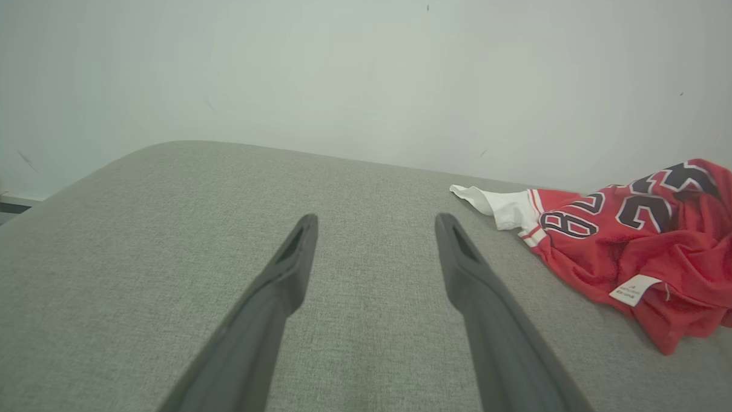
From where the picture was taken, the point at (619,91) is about 57.2cm away.
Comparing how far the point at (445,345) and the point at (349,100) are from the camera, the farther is the point at (349,100).
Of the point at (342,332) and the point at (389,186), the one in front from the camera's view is the point at (342,332).
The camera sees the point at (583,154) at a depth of 63.4cm.
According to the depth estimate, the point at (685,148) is 61.5cm from the camera.
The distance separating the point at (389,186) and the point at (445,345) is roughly 22.8cm.
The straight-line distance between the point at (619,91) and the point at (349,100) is 55.0cm.
